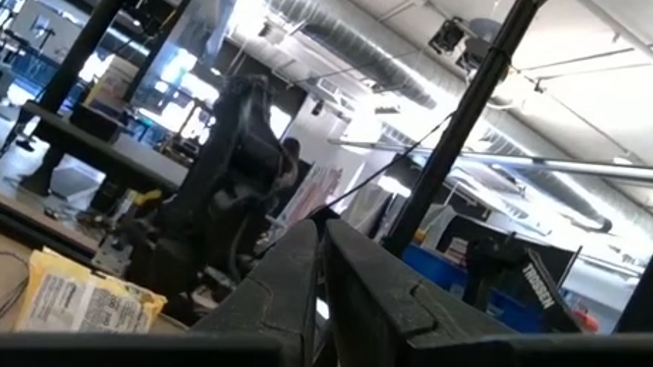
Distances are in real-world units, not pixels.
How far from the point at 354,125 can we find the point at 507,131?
63.57 inches

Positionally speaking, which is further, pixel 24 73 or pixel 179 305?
pixel 24 73

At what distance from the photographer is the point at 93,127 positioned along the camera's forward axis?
43.93 inches

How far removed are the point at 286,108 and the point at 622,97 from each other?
3.224m

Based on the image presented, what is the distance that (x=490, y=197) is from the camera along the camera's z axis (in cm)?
544.3

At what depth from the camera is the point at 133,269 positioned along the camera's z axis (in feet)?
2.350

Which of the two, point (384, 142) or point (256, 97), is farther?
point (384, 142)

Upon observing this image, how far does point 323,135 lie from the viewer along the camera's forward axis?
5.371 metres

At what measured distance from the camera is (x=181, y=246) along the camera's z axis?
1.781 ft

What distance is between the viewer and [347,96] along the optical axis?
537.7cm

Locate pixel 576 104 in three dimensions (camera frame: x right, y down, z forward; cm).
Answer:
(217.7, -69.7, 422.7)

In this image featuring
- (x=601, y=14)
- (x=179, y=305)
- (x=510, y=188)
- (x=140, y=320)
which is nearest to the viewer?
(x=140, y=320)

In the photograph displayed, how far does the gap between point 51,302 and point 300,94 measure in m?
5.207

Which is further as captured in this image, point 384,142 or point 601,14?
point 384,142

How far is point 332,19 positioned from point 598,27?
227.8 cm

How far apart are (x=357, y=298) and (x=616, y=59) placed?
402.6cm

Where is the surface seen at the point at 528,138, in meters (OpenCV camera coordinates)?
(2.108, -0.478, 5.057)

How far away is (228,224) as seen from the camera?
528 mm

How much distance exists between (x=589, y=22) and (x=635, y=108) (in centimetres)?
101.5

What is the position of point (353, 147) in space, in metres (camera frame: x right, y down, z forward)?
(0.296, -0.425, 5.409)

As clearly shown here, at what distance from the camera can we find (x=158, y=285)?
22.84 inches

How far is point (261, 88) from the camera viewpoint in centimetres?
70.1

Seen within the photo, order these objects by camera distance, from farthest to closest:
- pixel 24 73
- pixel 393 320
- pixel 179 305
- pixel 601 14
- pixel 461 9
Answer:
pixel 24 73 > pixel 461 9 > pixel 601 14 > pixel 179 305 > pixel 393 320
